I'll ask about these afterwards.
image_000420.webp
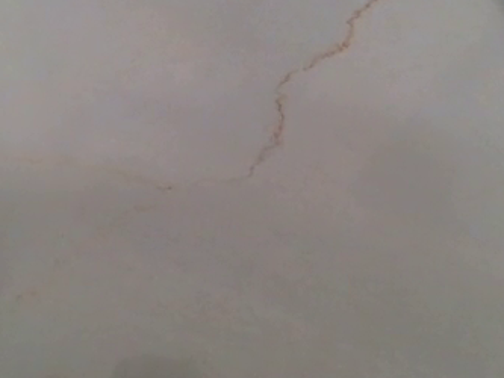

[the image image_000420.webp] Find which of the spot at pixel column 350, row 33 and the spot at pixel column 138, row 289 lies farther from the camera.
the spot at pixel column 350, row 33
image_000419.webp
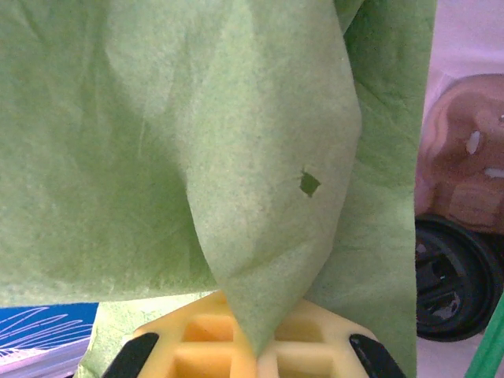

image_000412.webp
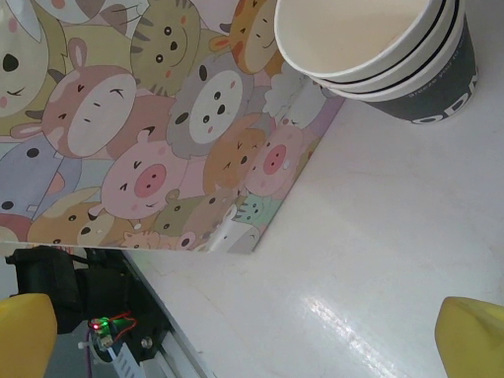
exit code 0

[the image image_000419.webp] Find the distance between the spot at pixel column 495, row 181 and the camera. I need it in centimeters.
roughly 26.7 cm
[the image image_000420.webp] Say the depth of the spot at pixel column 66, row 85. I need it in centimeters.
roughly 16.1 cm
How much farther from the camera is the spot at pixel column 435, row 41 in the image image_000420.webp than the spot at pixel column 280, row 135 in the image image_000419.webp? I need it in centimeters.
12.9 cm
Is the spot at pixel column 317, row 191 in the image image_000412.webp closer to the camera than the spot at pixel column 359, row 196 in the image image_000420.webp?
no
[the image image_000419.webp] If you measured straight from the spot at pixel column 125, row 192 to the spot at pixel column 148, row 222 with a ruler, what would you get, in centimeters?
roughly 1.0 cm
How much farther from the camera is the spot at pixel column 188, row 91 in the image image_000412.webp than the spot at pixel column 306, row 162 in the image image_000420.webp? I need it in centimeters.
6.1 cm
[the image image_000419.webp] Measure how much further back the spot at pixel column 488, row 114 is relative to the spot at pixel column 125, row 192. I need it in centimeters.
roughly 20.1 cm
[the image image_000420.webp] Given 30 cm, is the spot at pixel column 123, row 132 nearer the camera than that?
yes
